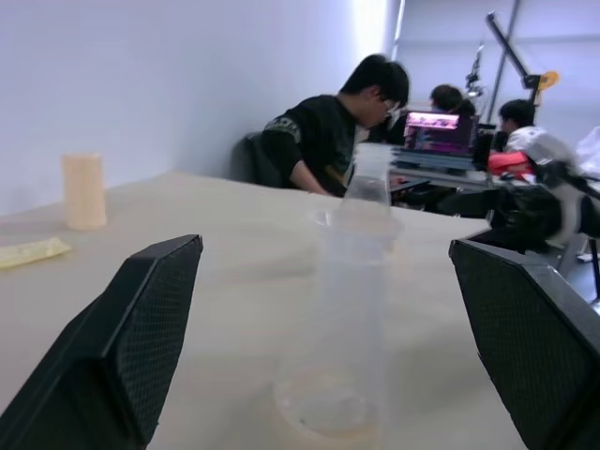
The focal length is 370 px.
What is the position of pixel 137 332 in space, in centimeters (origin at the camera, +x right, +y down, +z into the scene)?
(-2.8, 1.8, 6.3)

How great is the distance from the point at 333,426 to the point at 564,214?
0.864ft

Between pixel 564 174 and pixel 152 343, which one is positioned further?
pixel 564 174

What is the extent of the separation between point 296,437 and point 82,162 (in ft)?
1.453

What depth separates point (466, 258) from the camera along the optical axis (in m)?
0.095

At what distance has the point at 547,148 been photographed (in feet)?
1.036

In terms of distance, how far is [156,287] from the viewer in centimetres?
7.0

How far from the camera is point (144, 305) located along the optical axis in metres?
0.066

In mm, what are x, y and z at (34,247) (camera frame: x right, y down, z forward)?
(-313, 25, 432)

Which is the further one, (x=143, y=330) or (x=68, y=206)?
(x=68, y=206)

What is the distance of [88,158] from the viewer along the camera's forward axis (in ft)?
1.612

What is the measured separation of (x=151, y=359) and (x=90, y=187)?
1.676 ft

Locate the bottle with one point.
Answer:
(343, 319)

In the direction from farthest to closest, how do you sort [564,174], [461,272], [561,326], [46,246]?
[46,246] → [564,174] → [461,272] → [561,326]

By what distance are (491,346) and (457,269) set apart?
24 millimetres

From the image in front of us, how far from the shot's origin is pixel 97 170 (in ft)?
1.661

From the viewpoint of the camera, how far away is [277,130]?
42.13 inches

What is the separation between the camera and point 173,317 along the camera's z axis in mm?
79
